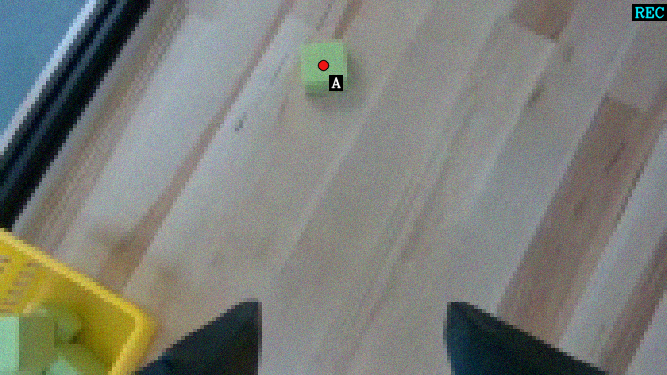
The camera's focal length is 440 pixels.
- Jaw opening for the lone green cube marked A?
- 0.032 m
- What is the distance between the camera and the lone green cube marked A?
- Close to 0.298 m.
